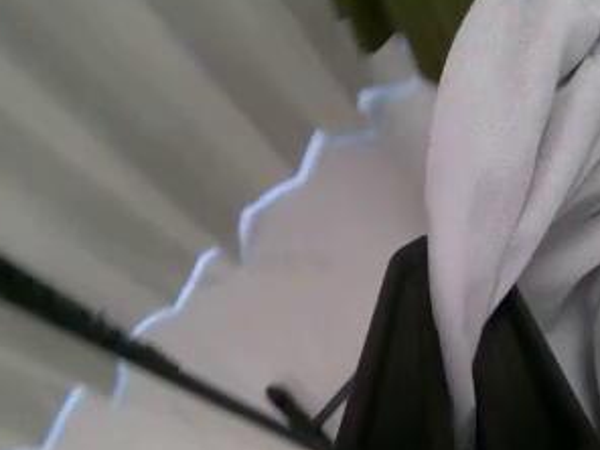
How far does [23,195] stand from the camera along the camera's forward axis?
129.7cm

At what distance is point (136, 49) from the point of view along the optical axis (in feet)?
4.25

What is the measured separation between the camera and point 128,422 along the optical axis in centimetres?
148.3

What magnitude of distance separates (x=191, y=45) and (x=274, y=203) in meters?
0.44

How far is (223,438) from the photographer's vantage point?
4.423ft

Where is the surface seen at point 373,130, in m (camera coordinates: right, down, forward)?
(0.184, -0.226, 1.614)

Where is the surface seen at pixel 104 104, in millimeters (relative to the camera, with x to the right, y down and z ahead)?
(-355, -221, 1304)

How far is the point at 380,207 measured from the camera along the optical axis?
1475 mm

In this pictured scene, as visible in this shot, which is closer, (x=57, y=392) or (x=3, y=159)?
(x=3, y=159)

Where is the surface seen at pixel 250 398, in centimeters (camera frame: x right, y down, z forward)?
(-9.8, 35.9, 137.0)

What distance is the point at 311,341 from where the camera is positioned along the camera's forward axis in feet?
4.51

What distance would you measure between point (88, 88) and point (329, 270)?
0.59 metres

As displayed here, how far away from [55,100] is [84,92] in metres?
0.05

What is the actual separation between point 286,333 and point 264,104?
1.659 feet

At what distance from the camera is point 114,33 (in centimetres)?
126.0

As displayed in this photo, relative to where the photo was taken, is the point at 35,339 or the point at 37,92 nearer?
the point at 37,92

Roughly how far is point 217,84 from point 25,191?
16.51 inches

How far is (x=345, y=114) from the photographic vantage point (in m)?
1.59

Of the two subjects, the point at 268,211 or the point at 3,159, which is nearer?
the point at 3,159

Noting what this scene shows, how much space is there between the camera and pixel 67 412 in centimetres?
157.2

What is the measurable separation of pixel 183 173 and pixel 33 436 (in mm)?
691
